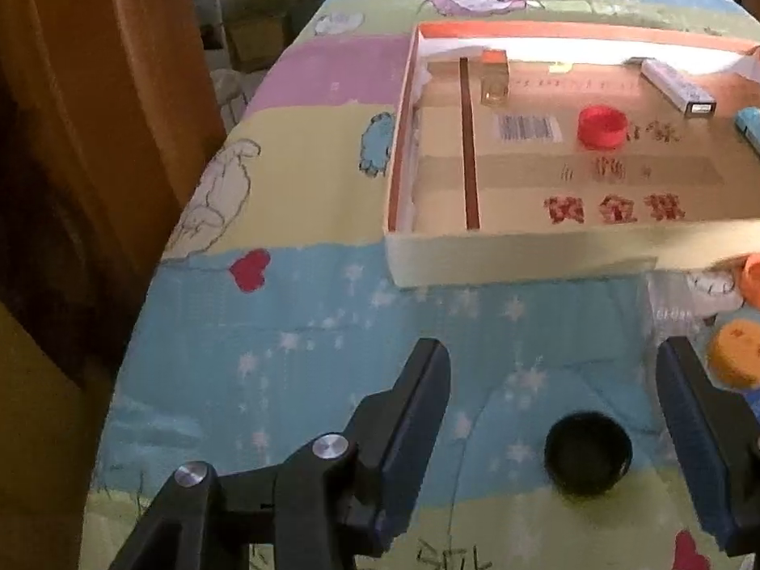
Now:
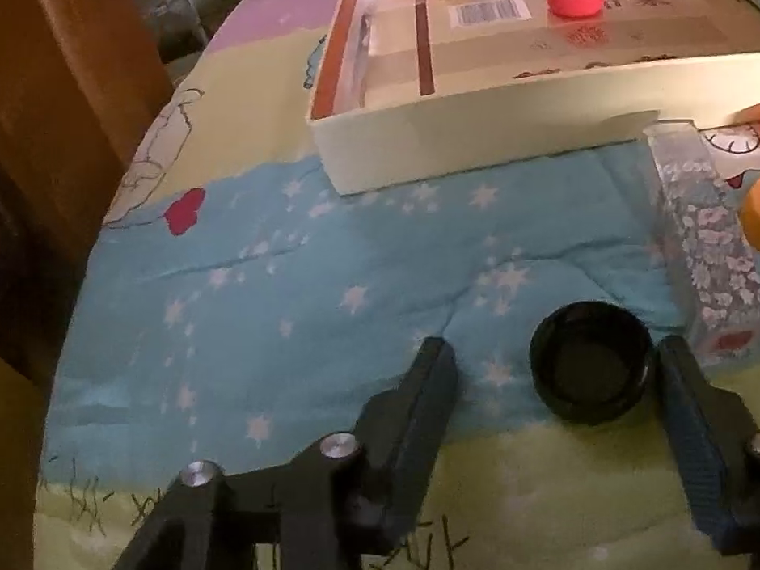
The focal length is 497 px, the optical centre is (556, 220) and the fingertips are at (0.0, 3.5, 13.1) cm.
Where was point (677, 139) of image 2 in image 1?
[670, 285]
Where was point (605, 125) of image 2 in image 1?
[614, 265]
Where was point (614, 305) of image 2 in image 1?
[608, 414]
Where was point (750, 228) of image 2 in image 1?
[713, 364]
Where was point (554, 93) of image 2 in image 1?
[578, 243]
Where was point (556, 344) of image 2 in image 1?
[563, 439]
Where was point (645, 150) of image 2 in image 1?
[643, 290]
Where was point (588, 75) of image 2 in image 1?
[606, 231]
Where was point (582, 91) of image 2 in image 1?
[600, 243]
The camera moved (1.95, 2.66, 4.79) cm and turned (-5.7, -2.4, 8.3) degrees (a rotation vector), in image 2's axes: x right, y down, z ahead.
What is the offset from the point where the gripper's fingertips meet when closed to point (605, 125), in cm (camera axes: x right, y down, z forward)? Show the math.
In image 1: (614, 265)
Lens distortion: small
Corrected for the turn = (614, 265) rotated by (5.7, 2.4, -8.3) degrees = (637, 205)
Disparity in y = 205 − 125 = 80 px
Pixels from centre = 205 − 220 = -15 px
Depth = (focal length × move down − pixels from centre × move ahead) / disparity = (497 × 2.66 − (-15) × 4.79) / 80 = (1322.02 − (-71.85)) / 80 = 1393.87 / 80 = 17.4 cm
Right of the camera = (x − centre x) × depth / focal length = (605 − 556) × 17.4 / 497 = 1.7 cm
Down from the camera = (y − centre y) × depth / focal length = (125 − 220) × 17.4 / 497 = -3.3 cm
Offset = (right, down, depth) − fingertips = (1.7, -3.3, 17.4) − (0.0, 3.5, 13.1) = (1.7, -6.8, 4.3) cm
Is that point where the fingertips would close? no
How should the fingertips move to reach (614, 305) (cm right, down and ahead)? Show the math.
In image 1: (608, 414)
Lens distortion: too large to triangulate
Estimated depth ≈ 12.3 cm
Right of the camera = (x − centre x) × depth / focal length = (614 − 556) × 12.3 / 497 = 1.4 cm
Down from the camera = (y − centre y) × depth / focal length = (305 − 220) × 12.3 / 497 = 2.1 cm
Offset = (right, down, depth) − fingertips = (1.4, 2.1, 12.3) − (0.0, 3.5, 13.1) = (1.4, -1.4, -0.8) cm
Is that point where the fingertips would close? maybe
